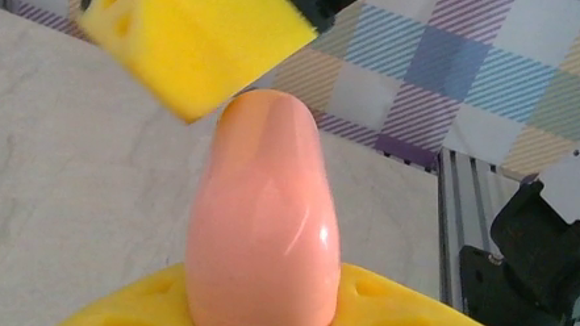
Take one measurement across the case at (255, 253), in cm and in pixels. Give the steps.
Physical span ≈ 2.0 cm
Endpoints: (186, 253), (339, 253)
Apparent span = 339 - 186 = 153 px
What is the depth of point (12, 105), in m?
0.578
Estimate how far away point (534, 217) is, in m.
0.400
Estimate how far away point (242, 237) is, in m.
0.061
